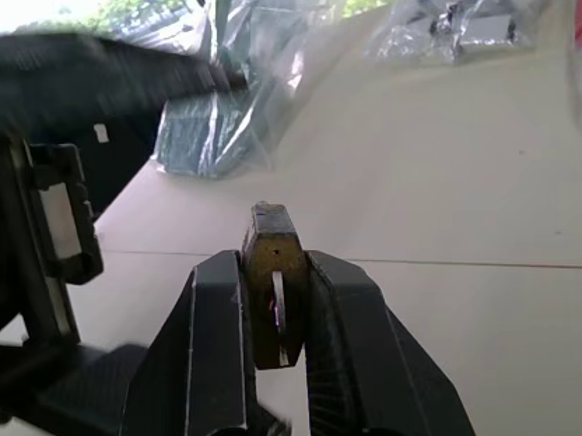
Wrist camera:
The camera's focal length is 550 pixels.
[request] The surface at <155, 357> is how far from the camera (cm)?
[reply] Roughly 6.8 cm
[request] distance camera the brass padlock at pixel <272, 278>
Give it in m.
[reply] Roughly 0.092 m
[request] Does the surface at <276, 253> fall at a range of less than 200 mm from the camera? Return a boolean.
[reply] True
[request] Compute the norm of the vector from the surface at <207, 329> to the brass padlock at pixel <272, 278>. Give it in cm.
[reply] Roughly 2.2 cm
